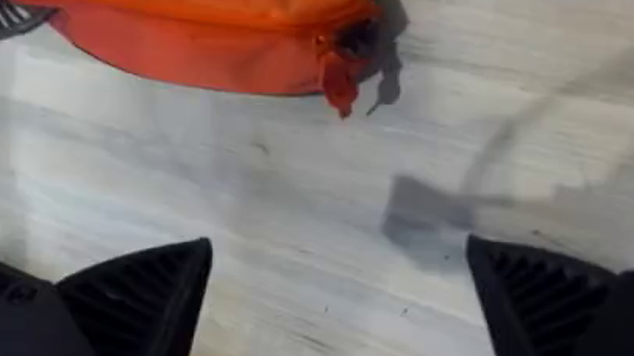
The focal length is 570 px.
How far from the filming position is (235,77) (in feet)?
1.079

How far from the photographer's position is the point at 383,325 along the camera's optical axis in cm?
37.2

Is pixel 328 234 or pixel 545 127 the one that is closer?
pixel 545 127

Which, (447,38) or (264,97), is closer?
(447,38)

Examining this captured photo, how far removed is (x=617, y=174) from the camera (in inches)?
11.98

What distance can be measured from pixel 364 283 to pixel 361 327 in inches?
1.22

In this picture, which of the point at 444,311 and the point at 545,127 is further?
the point at 444,311

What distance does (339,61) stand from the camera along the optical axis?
29.3cm

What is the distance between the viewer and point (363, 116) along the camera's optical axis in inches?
14.14

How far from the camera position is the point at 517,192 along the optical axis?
327 mm

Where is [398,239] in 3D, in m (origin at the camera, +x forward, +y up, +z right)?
(0.360, -0.039, 0.052)

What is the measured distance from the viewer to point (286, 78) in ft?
1.045

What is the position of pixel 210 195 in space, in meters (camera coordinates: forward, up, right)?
(0.415, -0.013, -0.077)

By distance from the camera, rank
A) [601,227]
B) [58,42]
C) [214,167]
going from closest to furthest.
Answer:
[601,227] < [214,167] < [58,42]

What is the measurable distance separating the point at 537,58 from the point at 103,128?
0.316 metres

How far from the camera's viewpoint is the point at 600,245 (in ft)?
1.022

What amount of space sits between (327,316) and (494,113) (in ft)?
0.570

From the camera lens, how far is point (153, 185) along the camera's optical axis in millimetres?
435

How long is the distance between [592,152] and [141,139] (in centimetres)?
30.9

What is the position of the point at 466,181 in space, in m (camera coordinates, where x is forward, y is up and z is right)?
(0.338, -0.002, 0.089)

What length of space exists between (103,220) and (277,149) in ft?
0.555

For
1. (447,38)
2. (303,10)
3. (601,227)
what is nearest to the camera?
(303,10)

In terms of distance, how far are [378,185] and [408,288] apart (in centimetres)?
6.9
